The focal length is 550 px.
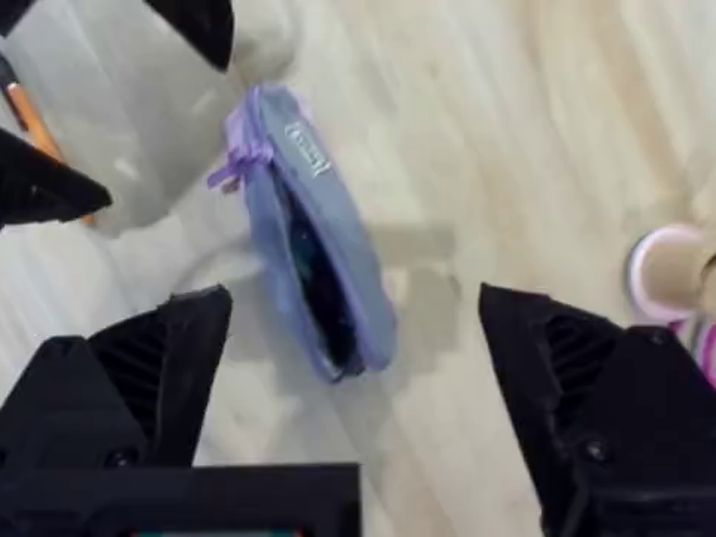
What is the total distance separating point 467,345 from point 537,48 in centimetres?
25.8

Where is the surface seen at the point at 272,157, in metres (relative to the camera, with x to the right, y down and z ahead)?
(-0.054, -0.070, 0.344)

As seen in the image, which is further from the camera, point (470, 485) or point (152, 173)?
point (470, 485)

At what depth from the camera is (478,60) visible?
1.484 ft

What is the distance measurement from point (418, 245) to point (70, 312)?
0.929ft

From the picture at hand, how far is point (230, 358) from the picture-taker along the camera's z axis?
0.45 m

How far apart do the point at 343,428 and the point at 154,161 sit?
0.27m

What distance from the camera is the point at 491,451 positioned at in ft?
1.58

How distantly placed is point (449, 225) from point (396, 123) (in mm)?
97

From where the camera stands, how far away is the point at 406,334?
1.521 ft

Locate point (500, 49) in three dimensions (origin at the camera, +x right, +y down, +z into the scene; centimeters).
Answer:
(11.9, -18.2, 45.4)

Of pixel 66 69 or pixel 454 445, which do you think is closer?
pixel 66 69

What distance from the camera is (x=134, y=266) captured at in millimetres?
430

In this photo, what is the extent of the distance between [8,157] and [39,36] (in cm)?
21.5

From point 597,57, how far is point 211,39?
34.5 cm

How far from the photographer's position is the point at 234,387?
0.45m

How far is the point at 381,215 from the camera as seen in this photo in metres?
0.45

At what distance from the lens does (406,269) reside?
459 mm

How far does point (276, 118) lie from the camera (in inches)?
14.22

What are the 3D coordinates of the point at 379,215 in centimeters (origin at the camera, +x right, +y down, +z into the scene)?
(1.8, -4.4, 45.2)

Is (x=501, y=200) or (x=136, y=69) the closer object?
(x=136, y=69)
